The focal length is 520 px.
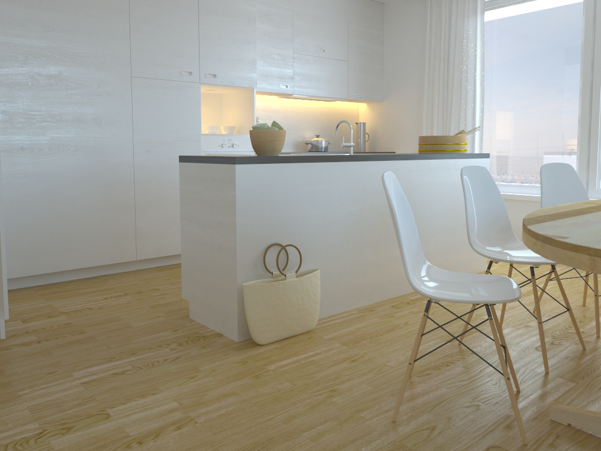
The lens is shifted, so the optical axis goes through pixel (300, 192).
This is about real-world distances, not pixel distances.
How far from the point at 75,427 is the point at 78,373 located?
48cm

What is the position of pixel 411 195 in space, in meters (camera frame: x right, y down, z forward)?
(0.75, 0.02, 3.51)

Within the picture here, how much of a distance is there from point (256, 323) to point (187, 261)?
2.23 ft

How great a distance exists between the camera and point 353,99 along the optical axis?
5957 millimetres

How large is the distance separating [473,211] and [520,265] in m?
2.06

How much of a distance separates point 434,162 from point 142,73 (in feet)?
7.71

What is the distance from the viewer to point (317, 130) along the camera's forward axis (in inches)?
241

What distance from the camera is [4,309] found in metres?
2.71

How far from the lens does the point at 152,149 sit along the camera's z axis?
13.8 feet

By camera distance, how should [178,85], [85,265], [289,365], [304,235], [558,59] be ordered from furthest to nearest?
[558,59] → [178,85] → [85,265] → [304,235] → [289,365]

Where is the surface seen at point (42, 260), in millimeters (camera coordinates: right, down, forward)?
(-1843, 484, 3711)

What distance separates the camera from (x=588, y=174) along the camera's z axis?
4.65 m

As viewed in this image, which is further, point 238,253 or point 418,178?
point 418,178

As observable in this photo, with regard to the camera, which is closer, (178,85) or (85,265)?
(85,265)

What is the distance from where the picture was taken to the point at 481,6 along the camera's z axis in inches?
204

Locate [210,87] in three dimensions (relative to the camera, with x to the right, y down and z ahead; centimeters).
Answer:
(-81, -95, 471)

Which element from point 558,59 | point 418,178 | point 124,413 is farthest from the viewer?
point 558,59

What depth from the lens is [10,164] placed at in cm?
354

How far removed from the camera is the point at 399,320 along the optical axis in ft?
9.84

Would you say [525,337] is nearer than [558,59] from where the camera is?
Yes

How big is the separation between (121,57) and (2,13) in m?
0.82

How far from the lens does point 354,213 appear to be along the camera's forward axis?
3.16 m

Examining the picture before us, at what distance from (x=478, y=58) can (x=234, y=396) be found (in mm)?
4329
